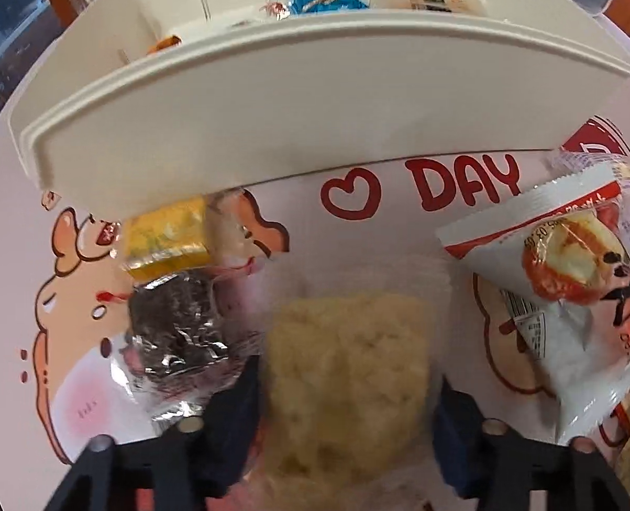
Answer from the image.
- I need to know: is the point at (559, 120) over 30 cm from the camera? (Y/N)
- N
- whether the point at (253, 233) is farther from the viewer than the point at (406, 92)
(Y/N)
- Y
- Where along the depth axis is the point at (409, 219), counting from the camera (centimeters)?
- 14.6 cm
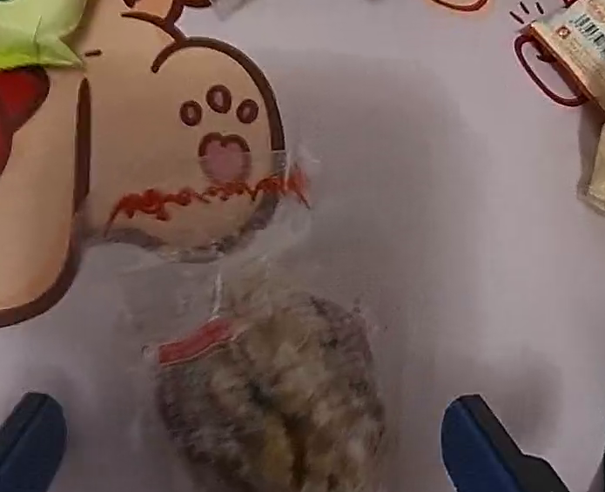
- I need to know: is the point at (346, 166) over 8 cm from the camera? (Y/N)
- Y
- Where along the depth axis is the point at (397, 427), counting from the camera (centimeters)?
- 13.2 cm
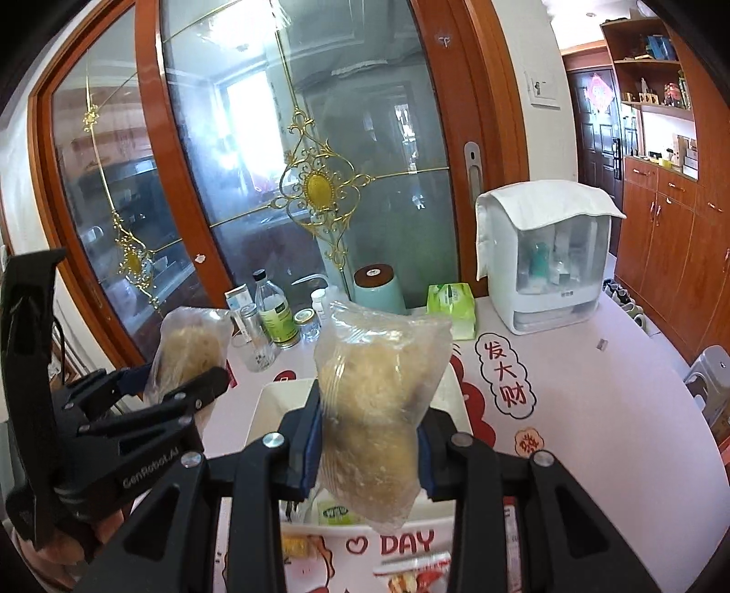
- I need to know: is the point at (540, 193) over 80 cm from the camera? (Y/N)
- N
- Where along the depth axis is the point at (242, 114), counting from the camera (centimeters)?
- 46.0 cm
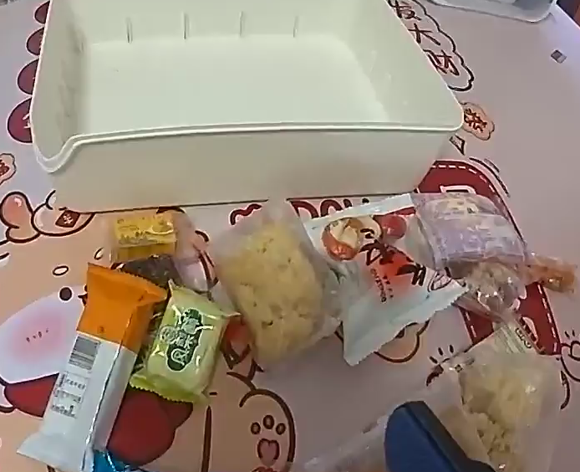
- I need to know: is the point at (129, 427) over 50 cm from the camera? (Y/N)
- N
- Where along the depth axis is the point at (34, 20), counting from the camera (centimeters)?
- 51.2 cm
